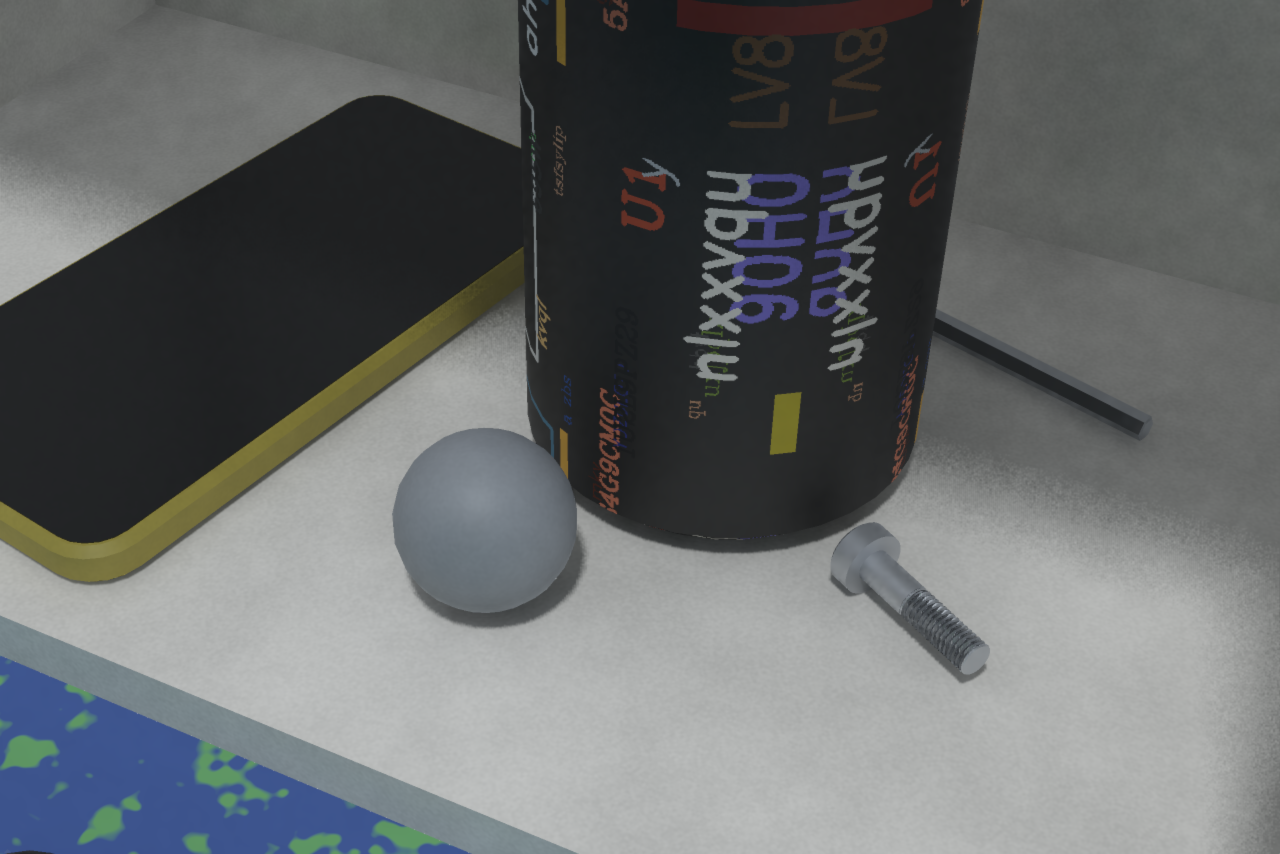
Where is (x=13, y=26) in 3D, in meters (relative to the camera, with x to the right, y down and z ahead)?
(-0.139, -0.089, 0.408)

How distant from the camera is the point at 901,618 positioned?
295mm

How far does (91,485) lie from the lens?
30.3cm

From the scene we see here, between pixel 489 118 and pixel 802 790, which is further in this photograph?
pixel 489 118

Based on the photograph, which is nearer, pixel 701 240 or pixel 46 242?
pixel 701 240

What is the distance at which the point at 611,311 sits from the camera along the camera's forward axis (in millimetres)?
278

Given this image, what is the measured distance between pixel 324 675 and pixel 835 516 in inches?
3.42

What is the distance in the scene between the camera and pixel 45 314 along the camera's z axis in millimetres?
339

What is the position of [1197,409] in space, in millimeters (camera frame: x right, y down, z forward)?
(103, -3, 338)

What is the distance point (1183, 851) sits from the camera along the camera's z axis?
26.1cm

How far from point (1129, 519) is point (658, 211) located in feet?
0.35

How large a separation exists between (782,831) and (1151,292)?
0.16m

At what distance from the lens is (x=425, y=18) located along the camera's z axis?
16.41 inches

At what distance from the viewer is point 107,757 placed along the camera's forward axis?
28.3 cm

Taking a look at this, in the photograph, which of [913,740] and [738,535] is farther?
[738,535]

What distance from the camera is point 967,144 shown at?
0.37 meters

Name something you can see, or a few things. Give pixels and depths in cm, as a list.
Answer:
- bolt [916, 604]: 28.7 cm
